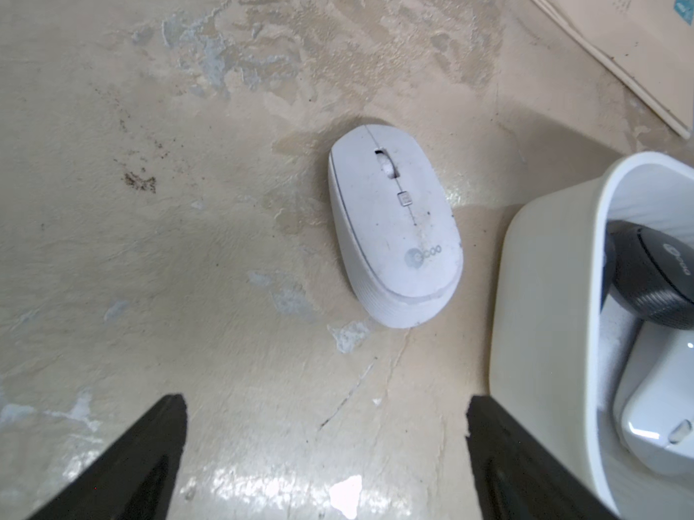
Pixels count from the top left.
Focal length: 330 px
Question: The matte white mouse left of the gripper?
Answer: no

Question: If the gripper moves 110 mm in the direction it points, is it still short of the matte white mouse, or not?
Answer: no

